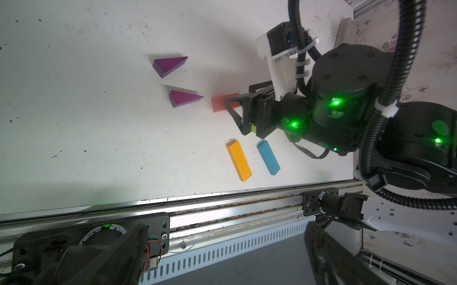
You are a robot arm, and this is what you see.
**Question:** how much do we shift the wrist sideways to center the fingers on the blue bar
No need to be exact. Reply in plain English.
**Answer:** The sideways correction needed to align the end effector with the blue bar is 10 cm to the right.

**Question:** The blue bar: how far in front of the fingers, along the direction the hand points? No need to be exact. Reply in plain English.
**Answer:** Ignoring sideways offset, the blue bar is ahead of the fingertips along the gripper's pointing direction by 31 cm.

